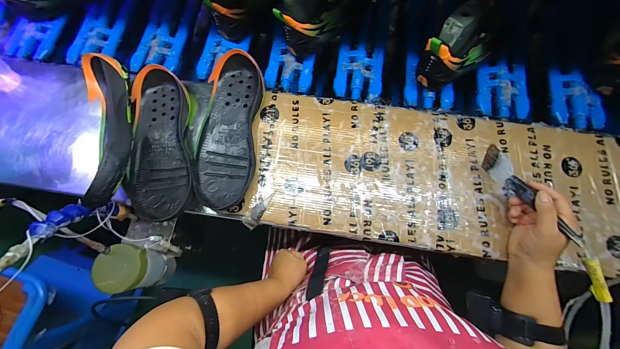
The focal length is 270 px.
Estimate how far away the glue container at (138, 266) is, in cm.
46.5
